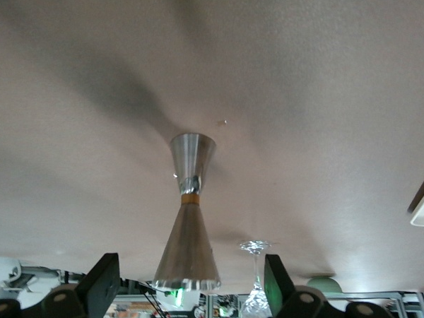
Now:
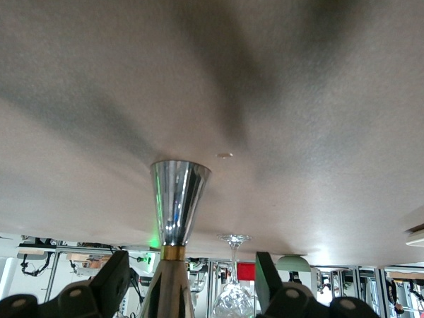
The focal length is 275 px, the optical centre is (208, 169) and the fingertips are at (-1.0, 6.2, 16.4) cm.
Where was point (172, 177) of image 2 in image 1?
[186, 152]
